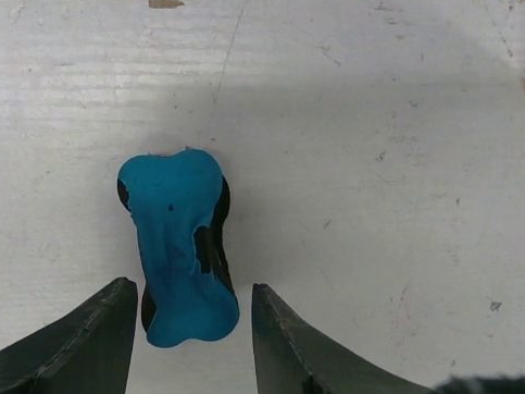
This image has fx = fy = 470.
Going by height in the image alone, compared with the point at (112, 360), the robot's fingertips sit higher.
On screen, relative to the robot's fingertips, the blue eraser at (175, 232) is higher.
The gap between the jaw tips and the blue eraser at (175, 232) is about 27 mm.
